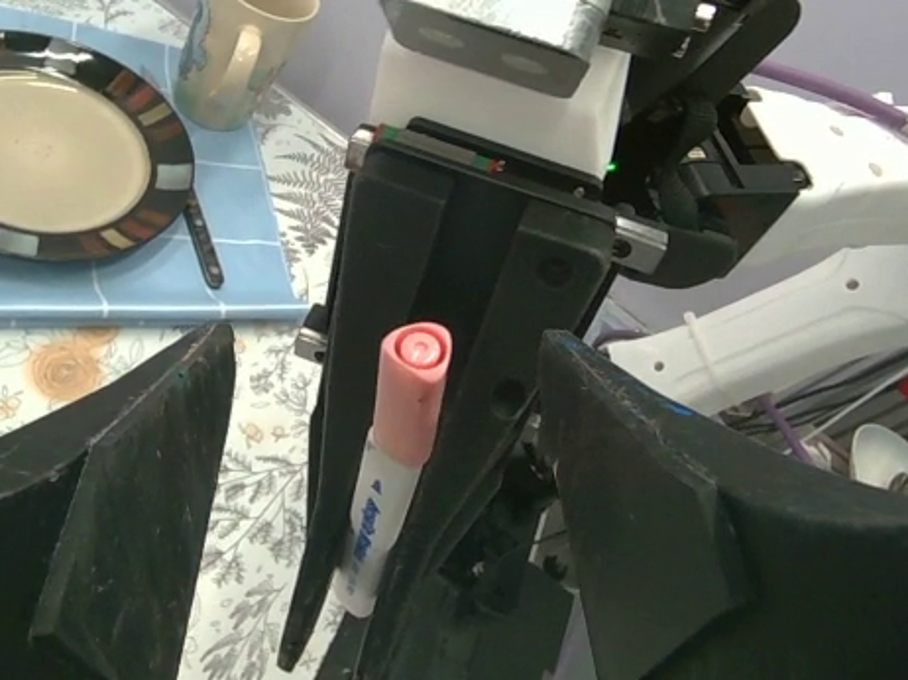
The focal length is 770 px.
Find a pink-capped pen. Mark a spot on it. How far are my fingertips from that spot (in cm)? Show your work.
Where the fingertips would meet: pixel (384, 344), depth ≈ 14.9 cm
Pink-capped pen: pixel (413, 350), depth ≈ 13.3 cm
Forward = object depth − fingertip depth = 13.3 − 14.9 = -1.6 cm
Right of the fingertips ≈ 0.5 cm
Down from the fingertips ≈ -0.1 cm
Straight-line distance = √(forward² + right² + down²) = √((-1.6)² + 0.5² + (-0.1)²) = 1.7 cm
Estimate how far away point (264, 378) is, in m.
0.56
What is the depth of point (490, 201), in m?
0.18
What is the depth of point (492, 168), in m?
0.18
